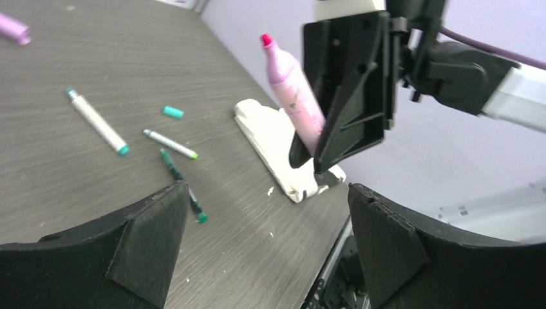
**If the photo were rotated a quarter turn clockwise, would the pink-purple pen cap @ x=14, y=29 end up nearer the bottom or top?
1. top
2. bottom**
1

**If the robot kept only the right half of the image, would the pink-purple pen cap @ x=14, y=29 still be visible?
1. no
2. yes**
1

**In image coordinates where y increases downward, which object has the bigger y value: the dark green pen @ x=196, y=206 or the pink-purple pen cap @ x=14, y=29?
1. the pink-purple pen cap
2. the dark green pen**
2

